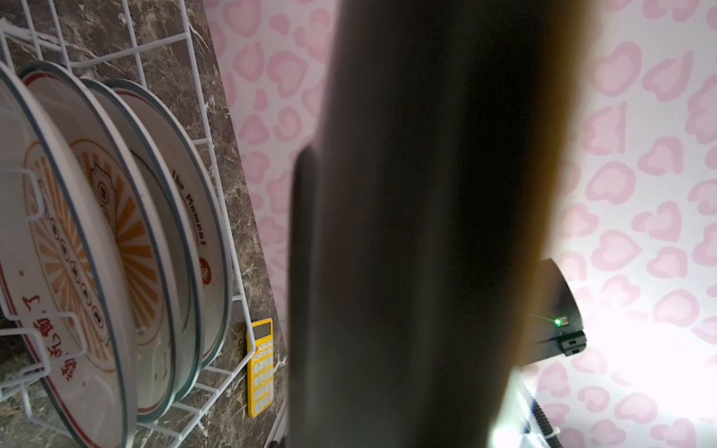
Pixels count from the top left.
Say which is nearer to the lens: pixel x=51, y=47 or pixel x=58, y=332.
pixel x=58, y=332
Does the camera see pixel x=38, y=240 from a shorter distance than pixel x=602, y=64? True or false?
True
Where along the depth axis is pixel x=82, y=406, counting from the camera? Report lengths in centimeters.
19.7
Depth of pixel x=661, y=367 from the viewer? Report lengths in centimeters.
73.9
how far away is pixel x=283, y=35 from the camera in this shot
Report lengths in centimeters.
65.0
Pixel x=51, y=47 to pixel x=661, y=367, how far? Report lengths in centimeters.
104.2
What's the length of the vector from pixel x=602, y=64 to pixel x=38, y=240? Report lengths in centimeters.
75.5
